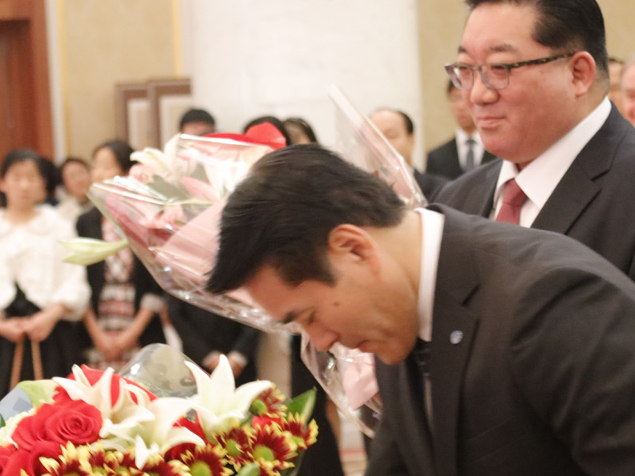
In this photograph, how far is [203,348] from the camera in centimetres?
574

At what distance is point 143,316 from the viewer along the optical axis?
6363 mm

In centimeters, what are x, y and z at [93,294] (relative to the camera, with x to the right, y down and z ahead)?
(-105, 26, 645)

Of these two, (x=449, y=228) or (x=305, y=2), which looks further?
(x=305, y=2)

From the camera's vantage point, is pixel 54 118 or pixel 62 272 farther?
pixel 54 118

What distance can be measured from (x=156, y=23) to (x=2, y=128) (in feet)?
4.21

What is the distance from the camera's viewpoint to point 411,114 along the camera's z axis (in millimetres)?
6772

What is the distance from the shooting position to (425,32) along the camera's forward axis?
9.80m

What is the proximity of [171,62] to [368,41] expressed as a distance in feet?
10.2

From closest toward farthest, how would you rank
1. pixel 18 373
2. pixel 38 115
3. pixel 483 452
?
1. pixel 483 452
2. pixel 18 373
3. pixel 38 115

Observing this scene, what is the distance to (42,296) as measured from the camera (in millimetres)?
6408

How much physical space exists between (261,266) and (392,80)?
17.0 ft

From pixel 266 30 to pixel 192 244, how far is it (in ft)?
15.0

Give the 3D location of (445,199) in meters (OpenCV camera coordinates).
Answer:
(0.26, -0.08, 2.96)

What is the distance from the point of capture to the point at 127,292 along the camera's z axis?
6.42 metres

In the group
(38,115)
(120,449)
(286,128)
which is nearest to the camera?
(120,449)

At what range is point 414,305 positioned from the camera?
1.66 metres

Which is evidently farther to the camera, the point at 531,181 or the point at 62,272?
the point at 62,272

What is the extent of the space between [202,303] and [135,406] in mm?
758

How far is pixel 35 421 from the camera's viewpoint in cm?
137

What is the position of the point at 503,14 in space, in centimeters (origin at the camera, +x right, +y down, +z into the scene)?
(33, -39, 255)

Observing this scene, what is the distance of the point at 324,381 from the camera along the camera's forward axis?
2.43m

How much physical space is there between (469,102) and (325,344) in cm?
104
